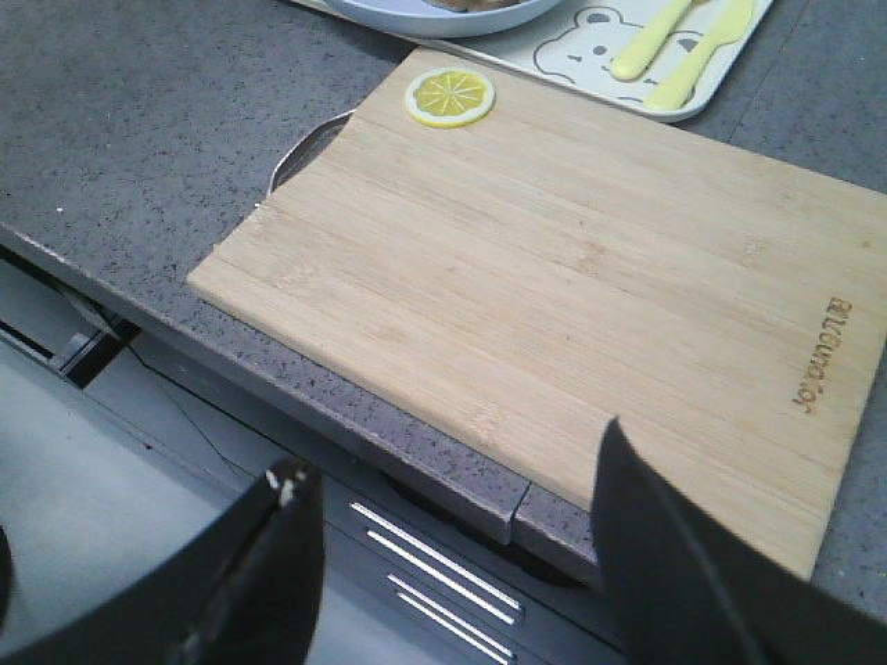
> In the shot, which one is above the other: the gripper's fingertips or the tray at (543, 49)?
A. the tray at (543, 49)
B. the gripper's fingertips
A. the tray at (543, 49)
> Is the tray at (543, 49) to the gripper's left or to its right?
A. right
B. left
A. right
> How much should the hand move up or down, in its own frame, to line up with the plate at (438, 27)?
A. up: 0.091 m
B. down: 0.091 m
A. up: 0.091 m
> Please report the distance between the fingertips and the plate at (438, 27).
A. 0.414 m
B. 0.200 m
A. 0.414 m
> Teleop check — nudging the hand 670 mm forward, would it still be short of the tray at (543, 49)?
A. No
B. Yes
A. No
